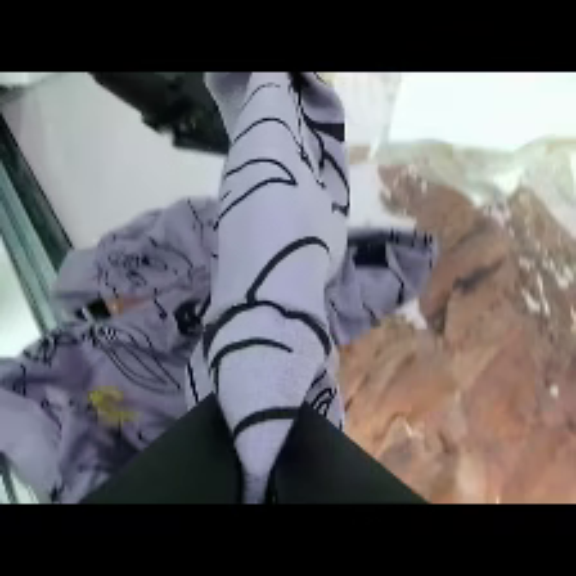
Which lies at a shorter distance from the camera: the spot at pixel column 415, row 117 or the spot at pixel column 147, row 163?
It's the spot at pixel column 415, row 117.
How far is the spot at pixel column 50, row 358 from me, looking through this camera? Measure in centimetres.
Estimated at 58.1 centimetres.
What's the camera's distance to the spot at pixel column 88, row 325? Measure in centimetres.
About 61.1 centimetres.
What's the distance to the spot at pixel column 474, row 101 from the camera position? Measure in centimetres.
Looks like 60.1 centimetres.
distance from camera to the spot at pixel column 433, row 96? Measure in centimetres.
I'd estimate 63.5 centimetres.
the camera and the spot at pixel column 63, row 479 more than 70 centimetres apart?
no
